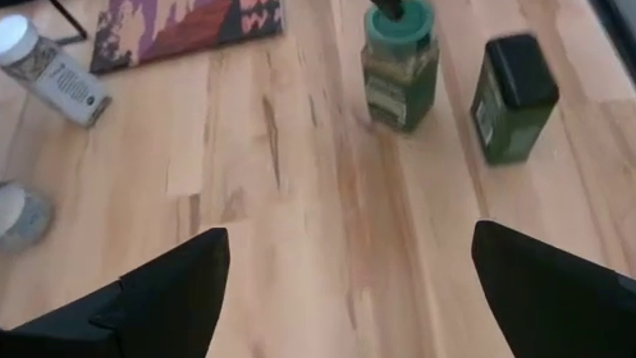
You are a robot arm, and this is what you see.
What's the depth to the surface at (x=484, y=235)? 10.3 cm
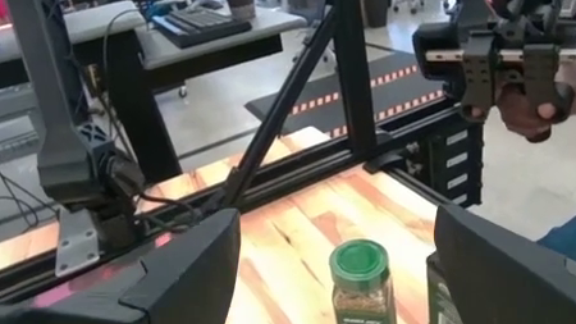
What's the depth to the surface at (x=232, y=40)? 86.5 cm
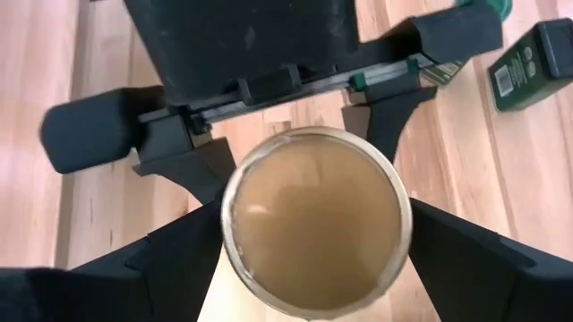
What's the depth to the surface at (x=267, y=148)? 9.6 cm
